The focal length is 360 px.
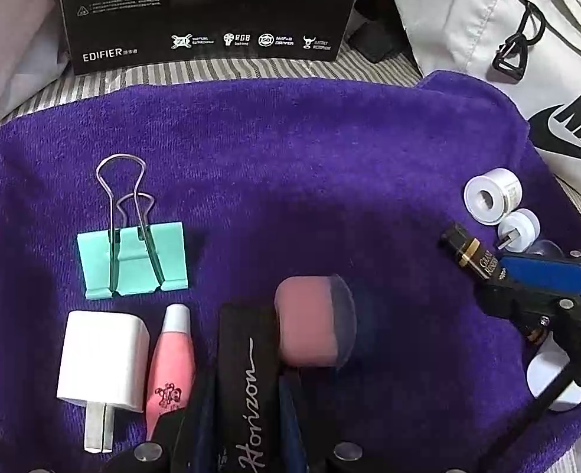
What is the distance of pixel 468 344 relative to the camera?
15.3 cm

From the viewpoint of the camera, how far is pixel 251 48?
25.3cm

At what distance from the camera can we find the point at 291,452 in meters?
0.08

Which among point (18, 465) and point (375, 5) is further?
point (375, 5)

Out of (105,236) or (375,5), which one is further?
(375,5)

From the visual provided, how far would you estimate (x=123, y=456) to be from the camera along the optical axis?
0.214 feet

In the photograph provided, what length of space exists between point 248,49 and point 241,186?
0.15 meters

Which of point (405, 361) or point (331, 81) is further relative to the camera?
point (331, 81)

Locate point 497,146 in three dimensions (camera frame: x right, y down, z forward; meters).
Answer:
(0.154, -0.071, 0.234)

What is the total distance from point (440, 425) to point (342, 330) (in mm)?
64

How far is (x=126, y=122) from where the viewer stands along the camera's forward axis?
154mm

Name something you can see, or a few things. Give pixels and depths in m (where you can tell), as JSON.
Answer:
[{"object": "pink tube", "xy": [172, 353], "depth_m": 0.112}, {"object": "white Nike bag", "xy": [564, 75]}, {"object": "white charger plug", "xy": [101, 359], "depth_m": 0.092}, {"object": "teal binder clip", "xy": [133, 259], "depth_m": 0.126}, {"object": "purple towel", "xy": [281, 164], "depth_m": 0.186}]

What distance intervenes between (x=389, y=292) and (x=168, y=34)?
0.22 meters

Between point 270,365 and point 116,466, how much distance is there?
63mm

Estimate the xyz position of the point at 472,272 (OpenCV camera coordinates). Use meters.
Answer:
(0.095, 0.015, 0.170)

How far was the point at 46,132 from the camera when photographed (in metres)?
0.14

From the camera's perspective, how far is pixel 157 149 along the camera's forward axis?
16.5 centimetres

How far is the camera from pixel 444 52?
0.25 meters
